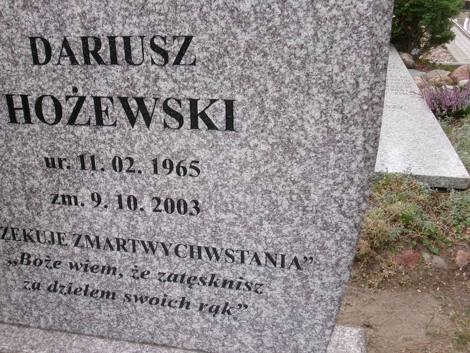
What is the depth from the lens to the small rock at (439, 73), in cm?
332.0
